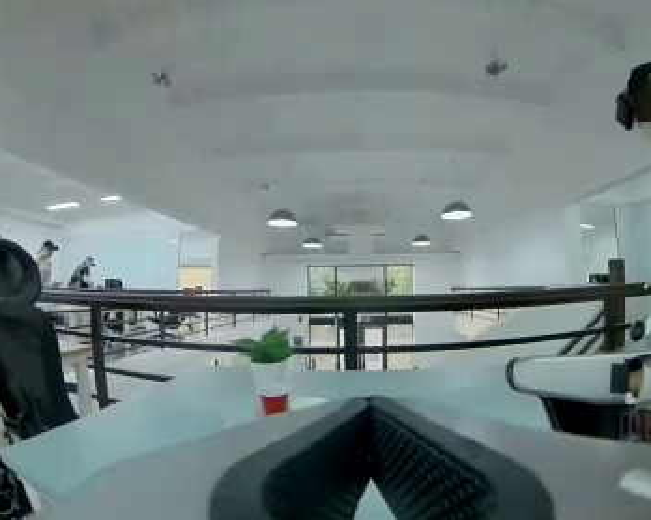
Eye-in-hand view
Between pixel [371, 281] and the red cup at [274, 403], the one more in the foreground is the red cup at [274, 403].
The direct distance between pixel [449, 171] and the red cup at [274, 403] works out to 5.73 m.
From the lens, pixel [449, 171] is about 5.21 m away.
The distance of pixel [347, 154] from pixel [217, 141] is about 2.27 m.
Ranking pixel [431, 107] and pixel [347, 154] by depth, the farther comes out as pixel [347, 154].
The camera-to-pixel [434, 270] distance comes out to 6.21 m.
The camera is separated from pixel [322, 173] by 5.62 m.
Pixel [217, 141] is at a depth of 4.59 m.
